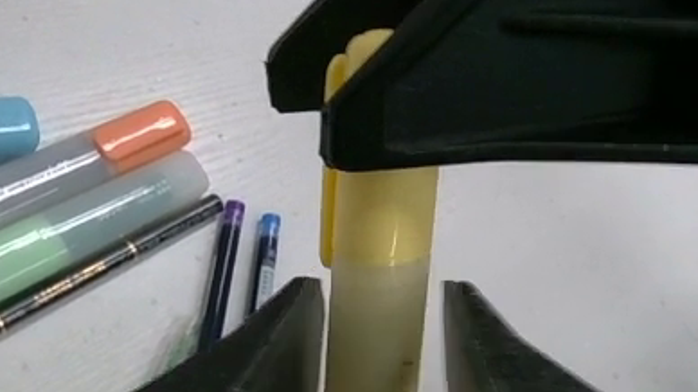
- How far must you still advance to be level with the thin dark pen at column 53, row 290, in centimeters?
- Along the tool axis, the thin dark pen at column 53, row 290 sits beyond the tool tip by 6.6 cm.
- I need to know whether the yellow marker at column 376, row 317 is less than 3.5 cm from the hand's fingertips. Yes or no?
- yes
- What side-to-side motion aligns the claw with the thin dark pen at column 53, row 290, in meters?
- Centering the tool tip on the thin dark pen at column 53, row 290 calls for a sideways translation of 0.130 m left.
